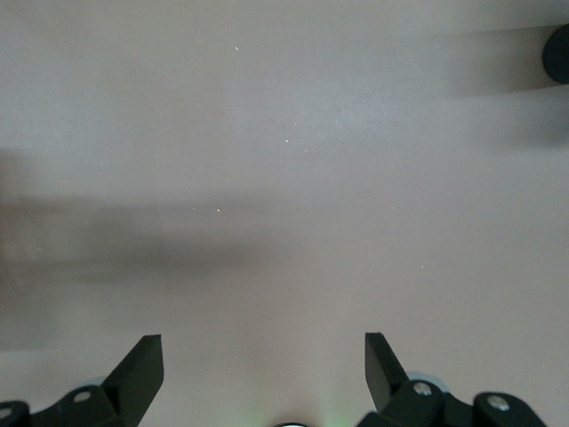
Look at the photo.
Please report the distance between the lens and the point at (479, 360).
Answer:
68.1 cm or so.
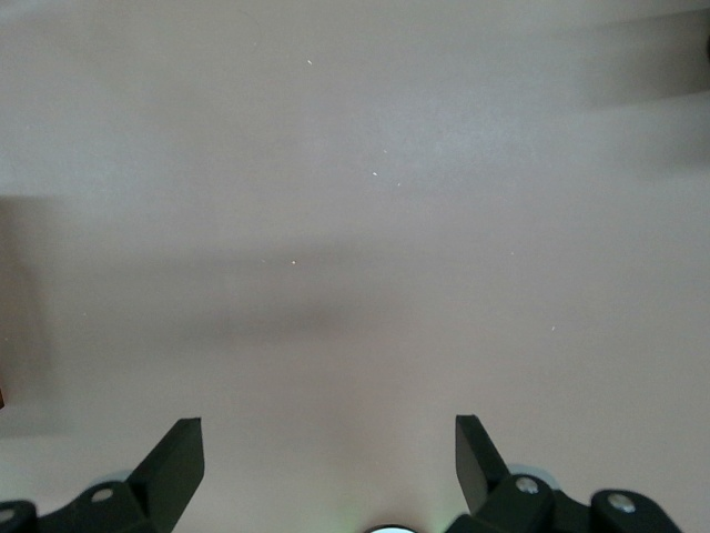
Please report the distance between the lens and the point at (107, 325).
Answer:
67.2 cm or so.
